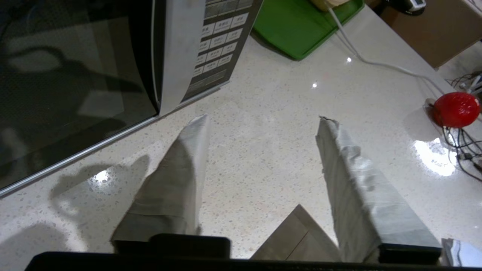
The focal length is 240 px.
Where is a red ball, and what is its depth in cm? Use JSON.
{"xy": [457, 106], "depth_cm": 49.7}
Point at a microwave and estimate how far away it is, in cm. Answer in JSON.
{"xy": [109, 61], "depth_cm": 19.4}
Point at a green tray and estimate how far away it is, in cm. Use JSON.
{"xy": [293, 25], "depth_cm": 53.8}
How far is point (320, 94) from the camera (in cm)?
47.1
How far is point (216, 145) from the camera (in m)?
0.357
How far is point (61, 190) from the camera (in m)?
0.271
